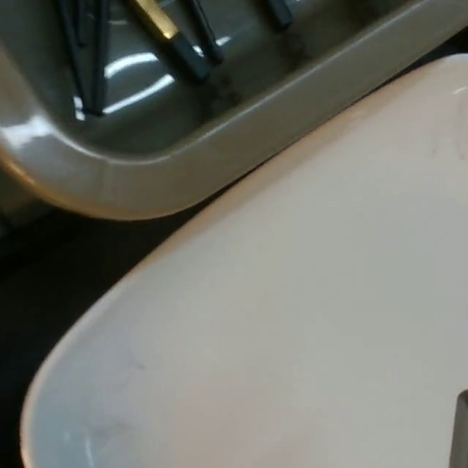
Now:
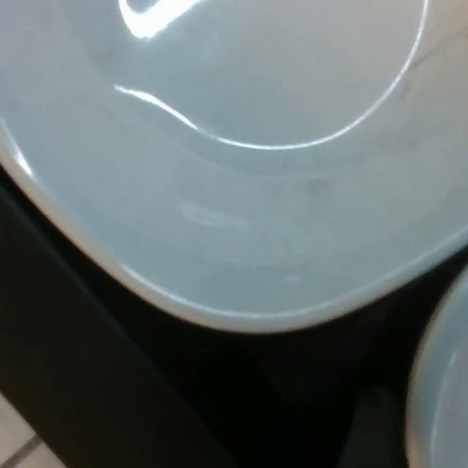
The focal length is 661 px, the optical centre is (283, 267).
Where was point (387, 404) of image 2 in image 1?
on the gripper
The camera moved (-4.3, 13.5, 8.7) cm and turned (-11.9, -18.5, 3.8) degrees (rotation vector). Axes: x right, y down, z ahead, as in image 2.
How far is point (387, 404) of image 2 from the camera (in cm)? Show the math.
Match in image 1: it moves with the camera, so can't triangulate
Estimated depth ≈ 10.9 cm
